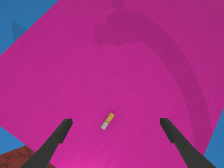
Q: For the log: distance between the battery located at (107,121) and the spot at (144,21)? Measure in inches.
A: 14.8
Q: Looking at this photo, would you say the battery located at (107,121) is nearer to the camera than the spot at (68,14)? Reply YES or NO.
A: YES.
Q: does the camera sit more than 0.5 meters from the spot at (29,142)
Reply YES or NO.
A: NO.
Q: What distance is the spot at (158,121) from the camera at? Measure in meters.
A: 0.422
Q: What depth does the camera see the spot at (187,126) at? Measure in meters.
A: 0.428
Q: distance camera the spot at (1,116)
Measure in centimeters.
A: 37.8
